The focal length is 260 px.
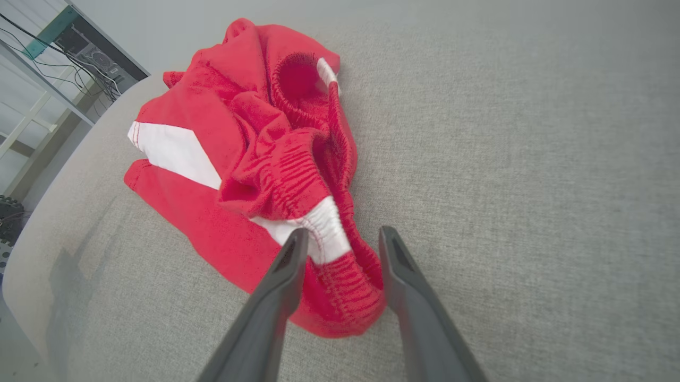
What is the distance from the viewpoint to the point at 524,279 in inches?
4.16

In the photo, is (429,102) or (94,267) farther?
(94,267)

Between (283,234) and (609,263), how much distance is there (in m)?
0.14

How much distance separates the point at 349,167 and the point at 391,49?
0.14 metres

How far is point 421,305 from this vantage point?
7.0 cm

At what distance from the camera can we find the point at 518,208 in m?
0.12

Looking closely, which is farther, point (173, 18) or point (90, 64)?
point (90, 64)

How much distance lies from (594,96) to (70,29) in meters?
1.59

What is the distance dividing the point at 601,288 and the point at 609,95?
10.2 cm

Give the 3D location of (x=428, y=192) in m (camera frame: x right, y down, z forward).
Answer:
(0.047, 0.002, 0.138)

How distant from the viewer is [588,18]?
166mm

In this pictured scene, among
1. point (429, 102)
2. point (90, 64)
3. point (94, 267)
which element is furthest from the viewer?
point (90, 64)

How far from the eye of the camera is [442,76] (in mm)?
180

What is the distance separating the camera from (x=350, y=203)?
5.37 inches

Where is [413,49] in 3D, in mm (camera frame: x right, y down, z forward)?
(60, -114, 212)

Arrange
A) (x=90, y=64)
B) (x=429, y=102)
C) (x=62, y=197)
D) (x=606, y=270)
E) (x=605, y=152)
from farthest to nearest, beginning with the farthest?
(x=90, y=64) > (x=62, y=197) > (x=429, y=102) > (x=605, y=152) > (x=606, y=270)

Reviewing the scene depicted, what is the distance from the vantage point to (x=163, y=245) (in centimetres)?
20.3

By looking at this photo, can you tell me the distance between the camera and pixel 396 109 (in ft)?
0.58

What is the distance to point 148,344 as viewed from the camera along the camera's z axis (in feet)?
0.55

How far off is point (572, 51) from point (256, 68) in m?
0.21

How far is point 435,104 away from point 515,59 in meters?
0.06

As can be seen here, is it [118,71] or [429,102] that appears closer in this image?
[429,102]

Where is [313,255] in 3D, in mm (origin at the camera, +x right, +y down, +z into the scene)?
(-11, 29, 114)
